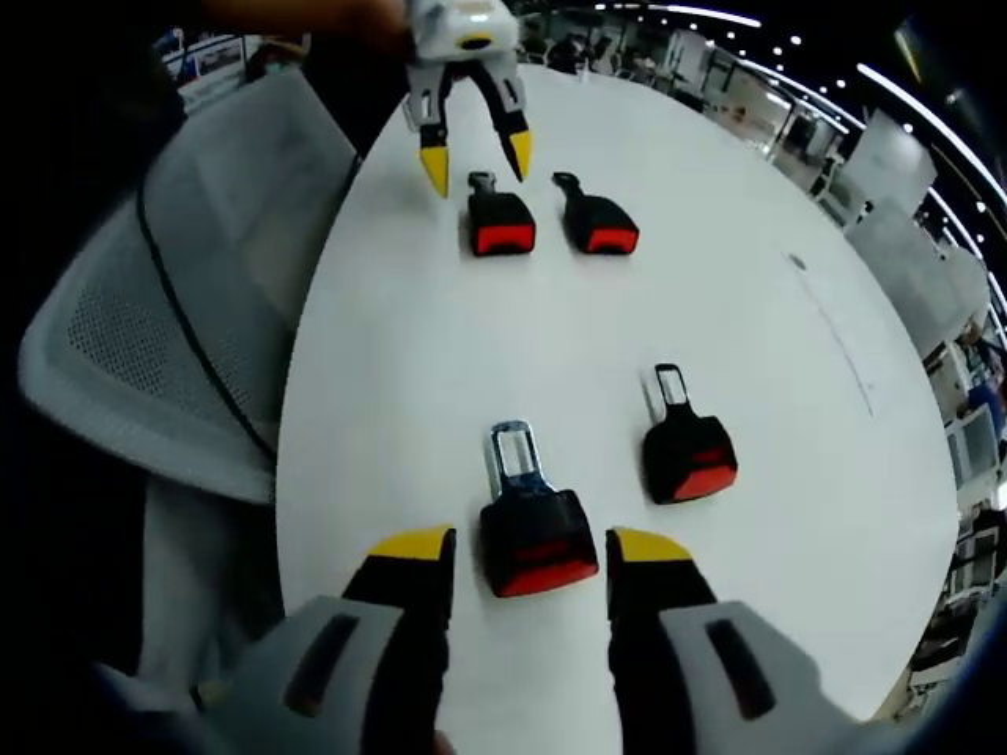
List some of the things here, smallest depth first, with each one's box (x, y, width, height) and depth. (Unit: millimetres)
- black seat belt buckle: [480, 420, 118, 178]; 130 mm
- black seat belt buckle: [644, 363, 94, 140]; 153 mm
- black seat belt buckle: [467, 171, 70, 85]; 222 mm
- black seat belt buckle: [552, 171, 87, 84]; 236 mm

